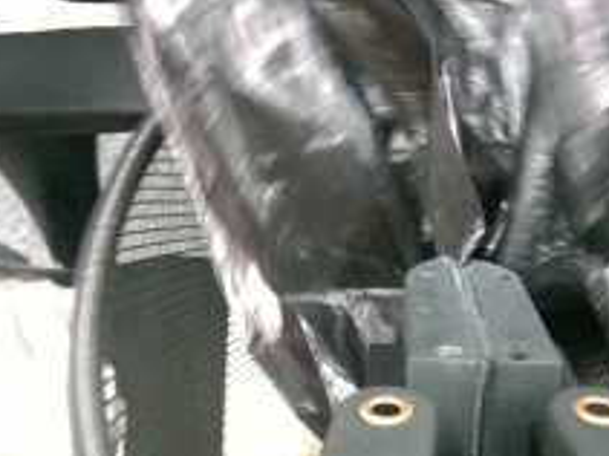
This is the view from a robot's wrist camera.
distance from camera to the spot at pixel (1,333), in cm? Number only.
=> 37.9
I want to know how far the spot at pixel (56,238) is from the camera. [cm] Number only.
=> 61.5
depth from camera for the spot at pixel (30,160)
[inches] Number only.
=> 21.3
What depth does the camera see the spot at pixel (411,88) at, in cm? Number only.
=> 14.7
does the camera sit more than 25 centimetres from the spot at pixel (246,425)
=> Yes.
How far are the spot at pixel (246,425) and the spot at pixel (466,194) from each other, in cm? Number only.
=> 29.4
